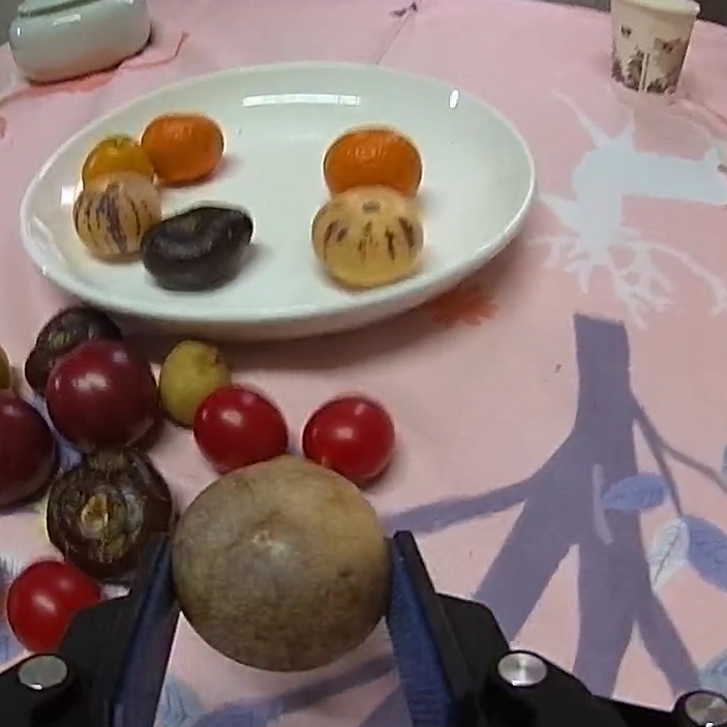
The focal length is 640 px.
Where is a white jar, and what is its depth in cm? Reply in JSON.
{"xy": [78, 25], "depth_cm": 48.0}
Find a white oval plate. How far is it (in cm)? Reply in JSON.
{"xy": [279, 118], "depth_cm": 37.4}
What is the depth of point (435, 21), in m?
0.50
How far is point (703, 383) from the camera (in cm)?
21.6
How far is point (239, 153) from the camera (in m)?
0.36
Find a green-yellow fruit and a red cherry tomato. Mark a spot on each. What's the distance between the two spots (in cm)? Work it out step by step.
Green-yellow fruit: at (192, 370), depth ≈ 22.2 cm
Red cherry tomato: at (347, 435), depth ≈ 19.7 cm
Difference across the image ≈ 5.6 cm
Depth difference = 22.2 − 19.7 = 2.5 cm
Straight-line distance = √(difference across the image² + depth difference²) = √(5.6² + 2.5²) = 6.1 cm
